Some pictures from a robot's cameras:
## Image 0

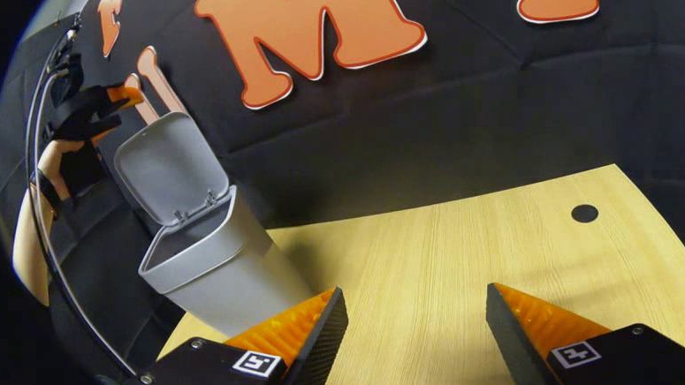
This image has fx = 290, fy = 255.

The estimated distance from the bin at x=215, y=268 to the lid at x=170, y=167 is 0.275 m.
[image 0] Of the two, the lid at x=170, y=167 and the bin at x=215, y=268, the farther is the lid.
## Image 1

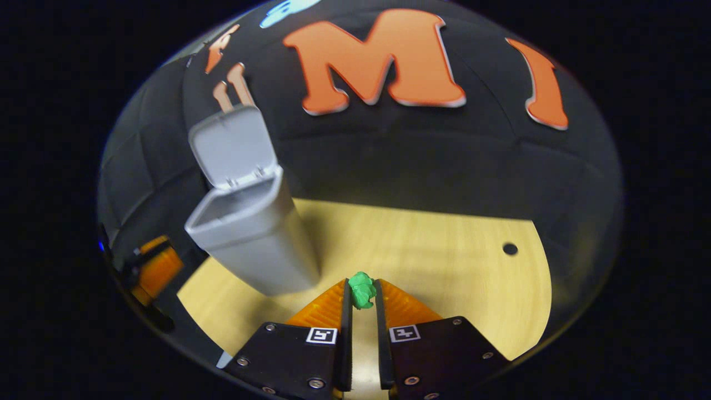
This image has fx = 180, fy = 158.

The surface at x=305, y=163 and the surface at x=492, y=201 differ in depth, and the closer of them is the surface at x=492, y=201.
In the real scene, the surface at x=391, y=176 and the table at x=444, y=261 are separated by 0.327 m, point to point.
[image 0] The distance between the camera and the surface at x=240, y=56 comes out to 0.449 m.
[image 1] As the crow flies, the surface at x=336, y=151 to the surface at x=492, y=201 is 0.539 m.
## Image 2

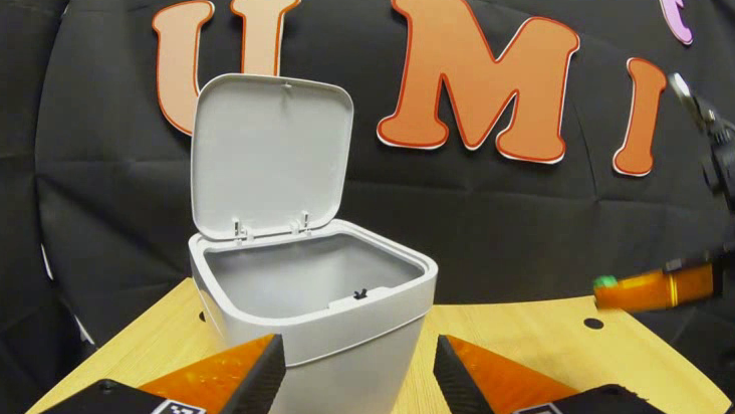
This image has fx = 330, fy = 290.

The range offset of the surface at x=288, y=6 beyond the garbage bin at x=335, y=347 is 0.207 m.
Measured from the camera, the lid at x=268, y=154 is 0.373 m away.
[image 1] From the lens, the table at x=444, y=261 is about 0.419 m away.
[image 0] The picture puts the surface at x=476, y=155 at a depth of 0.500 m.
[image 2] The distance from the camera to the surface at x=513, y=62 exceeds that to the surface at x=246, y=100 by 0.152 m.
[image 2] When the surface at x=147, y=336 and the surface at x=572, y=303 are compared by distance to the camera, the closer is the surface at x=147, y=336.
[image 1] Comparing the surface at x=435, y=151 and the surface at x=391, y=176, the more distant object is the surface at x=391, y=176.
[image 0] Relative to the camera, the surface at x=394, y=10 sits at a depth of 0.332 m.
